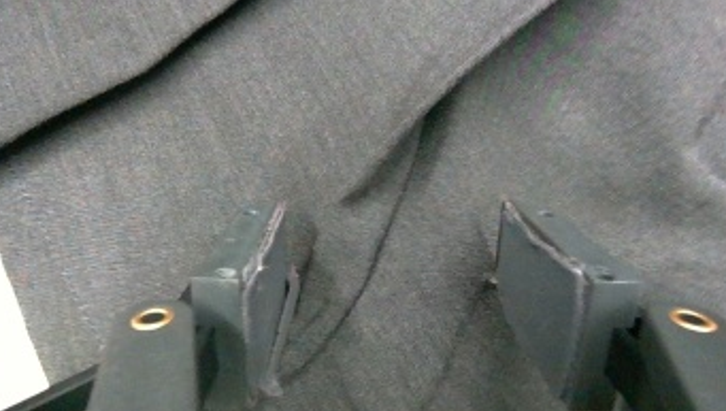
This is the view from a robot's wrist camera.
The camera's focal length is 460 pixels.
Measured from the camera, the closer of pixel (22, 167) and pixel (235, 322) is pixel (235, 322).
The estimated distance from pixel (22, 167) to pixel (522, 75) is 138 millimeters.
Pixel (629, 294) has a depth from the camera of 69 millimeters.
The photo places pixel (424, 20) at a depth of 129 millimeters.
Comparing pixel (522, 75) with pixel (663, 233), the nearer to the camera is pixel (663, 233).
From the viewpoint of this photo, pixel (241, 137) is 124 millimeters away.
